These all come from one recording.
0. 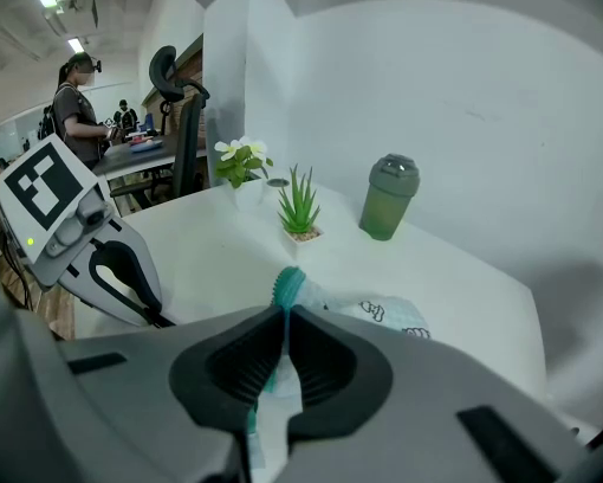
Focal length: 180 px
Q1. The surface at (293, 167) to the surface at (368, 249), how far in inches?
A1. around 20.3 inches

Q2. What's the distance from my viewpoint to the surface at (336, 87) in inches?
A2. around 16.8 inches

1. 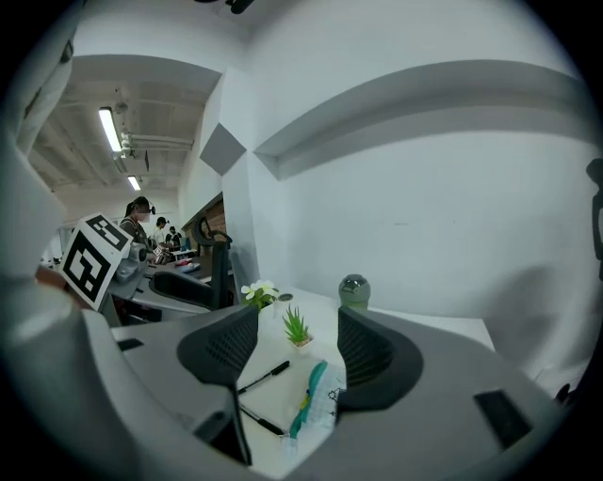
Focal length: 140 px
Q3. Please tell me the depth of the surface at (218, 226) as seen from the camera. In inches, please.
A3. around 69.4 inches

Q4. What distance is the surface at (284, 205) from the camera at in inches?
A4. around 31.4 inches

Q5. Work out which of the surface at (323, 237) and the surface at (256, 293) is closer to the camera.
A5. the surface at (256, 293)

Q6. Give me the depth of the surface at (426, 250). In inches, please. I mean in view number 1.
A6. around 15.3 inches

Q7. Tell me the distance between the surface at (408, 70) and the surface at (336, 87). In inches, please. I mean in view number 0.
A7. around 8.7 inches

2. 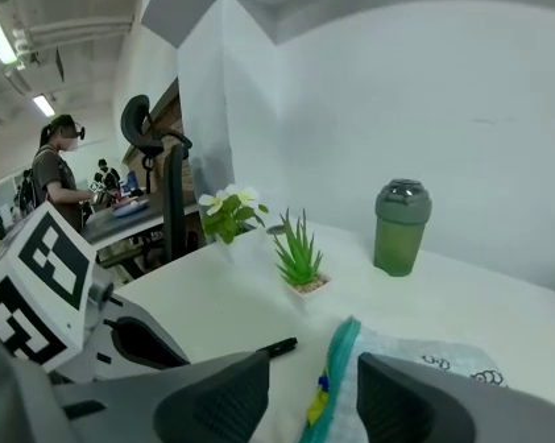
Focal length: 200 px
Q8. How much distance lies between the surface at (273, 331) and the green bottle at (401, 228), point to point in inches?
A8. around 9.2 inches

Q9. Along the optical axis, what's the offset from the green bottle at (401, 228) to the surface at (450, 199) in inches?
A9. around 3.8 inches

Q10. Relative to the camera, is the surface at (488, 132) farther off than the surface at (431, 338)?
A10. yes

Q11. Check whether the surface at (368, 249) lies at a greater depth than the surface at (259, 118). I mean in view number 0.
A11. no

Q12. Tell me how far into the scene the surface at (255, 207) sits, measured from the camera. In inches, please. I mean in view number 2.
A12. around 14.0 inches

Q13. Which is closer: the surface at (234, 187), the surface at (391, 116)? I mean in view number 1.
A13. the surface at (391, 116)

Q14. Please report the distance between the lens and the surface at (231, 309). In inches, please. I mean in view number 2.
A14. around 10.9 inches

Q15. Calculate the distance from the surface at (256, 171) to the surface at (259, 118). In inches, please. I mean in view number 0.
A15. around 14.0 inches

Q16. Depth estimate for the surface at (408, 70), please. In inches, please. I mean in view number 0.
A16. around 11.3 inches

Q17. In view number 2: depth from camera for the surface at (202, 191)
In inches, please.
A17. around 35.3 inches

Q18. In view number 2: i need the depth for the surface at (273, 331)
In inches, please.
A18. around 8.9 inches

